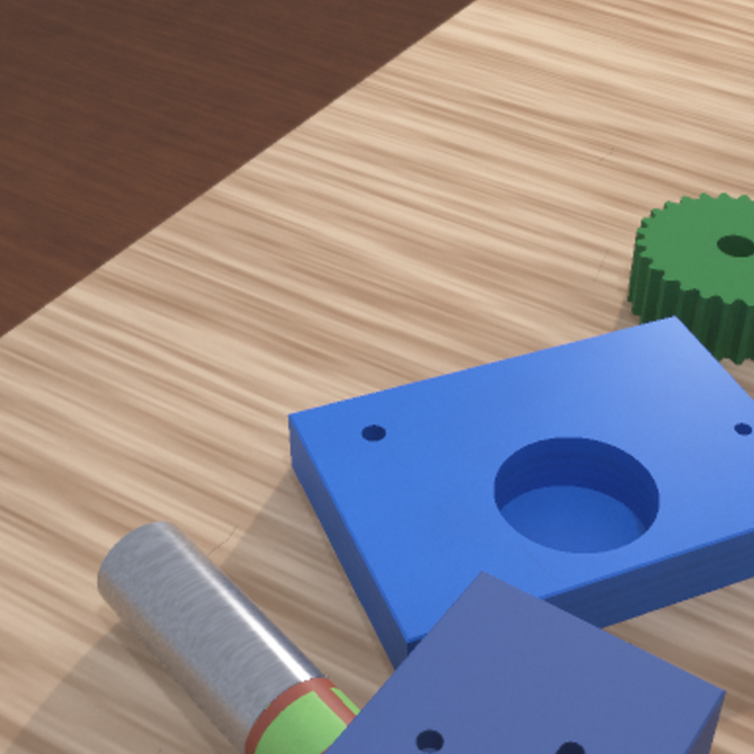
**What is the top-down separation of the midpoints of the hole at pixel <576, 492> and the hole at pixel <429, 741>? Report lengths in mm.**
about 84 mm

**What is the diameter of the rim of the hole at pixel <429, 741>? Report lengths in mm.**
about 5 mm

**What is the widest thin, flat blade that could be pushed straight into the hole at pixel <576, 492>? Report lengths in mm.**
about 36 mm

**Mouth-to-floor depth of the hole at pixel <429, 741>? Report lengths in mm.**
about 5 mm

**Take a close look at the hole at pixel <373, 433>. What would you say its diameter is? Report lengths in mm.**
about 6 mm

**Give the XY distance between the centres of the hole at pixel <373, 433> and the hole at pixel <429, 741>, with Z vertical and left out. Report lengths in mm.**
about 97 mm

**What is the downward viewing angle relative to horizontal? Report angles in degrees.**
about 39°

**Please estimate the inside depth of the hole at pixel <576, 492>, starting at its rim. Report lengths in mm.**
about 15 mm

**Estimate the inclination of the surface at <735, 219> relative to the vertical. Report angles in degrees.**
about 90°

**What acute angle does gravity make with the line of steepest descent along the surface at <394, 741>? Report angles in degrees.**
about 90°

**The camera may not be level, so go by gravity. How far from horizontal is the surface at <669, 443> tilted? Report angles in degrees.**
about 0°

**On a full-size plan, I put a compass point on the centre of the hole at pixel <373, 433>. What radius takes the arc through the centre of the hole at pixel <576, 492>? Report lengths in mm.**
about 48 mm

